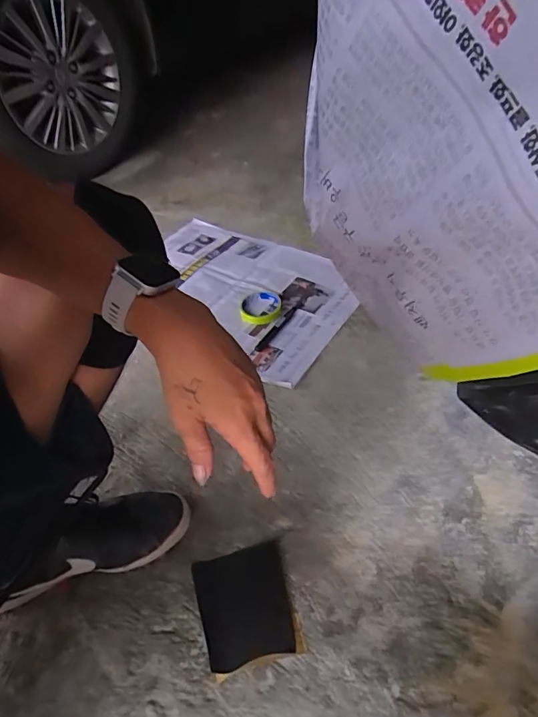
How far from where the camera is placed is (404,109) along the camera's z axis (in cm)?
19.1

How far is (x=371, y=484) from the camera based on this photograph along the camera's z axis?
27.58 inches

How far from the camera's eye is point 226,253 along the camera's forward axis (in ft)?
3.650

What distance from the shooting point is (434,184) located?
0.635 ft

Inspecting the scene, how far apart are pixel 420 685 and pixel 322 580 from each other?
5.95 inches

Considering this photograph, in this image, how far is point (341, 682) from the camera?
0.532 meters

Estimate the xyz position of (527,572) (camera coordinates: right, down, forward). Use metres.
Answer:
(0.328, 0.271, 0.603)

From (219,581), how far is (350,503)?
209 mm

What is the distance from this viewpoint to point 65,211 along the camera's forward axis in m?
0.390

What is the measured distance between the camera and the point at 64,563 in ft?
1.911

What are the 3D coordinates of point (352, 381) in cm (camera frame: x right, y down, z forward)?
(14.7, 4.0, 83.5)

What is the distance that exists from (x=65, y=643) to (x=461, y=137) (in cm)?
66.9

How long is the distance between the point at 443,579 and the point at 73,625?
18.44 inches

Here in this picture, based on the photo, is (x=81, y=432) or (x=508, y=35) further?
(x=81, y=432)

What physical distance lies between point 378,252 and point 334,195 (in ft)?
0.134

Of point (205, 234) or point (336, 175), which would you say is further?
point (205, 234)

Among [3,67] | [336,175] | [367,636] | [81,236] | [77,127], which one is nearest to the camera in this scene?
[336,175]

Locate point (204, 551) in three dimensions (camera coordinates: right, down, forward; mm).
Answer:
(-87, 260, 642)

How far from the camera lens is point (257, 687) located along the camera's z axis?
53.2 cm

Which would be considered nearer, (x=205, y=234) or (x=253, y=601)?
(x=253, y=601)

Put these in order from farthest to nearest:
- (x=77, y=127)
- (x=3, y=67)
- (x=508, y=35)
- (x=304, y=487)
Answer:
(x=77, y=127)
(x=3, y=67)
(x=304, y=487)
(x=508, y=35)

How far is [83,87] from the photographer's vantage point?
1317mm

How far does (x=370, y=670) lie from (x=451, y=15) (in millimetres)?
605
